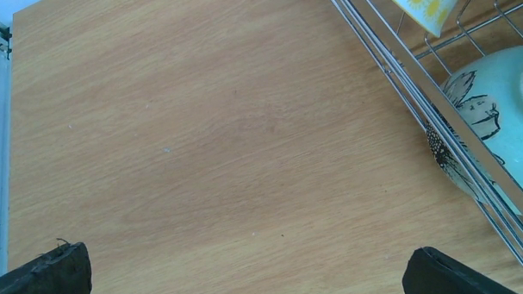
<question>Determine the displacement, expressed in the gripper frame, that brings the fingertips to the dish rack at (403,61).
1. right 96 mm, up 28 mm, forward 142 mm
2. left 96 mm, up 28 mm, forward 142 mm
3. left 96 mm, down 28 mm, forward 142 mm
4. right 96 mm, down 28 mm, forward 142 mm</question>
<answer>1</answer>
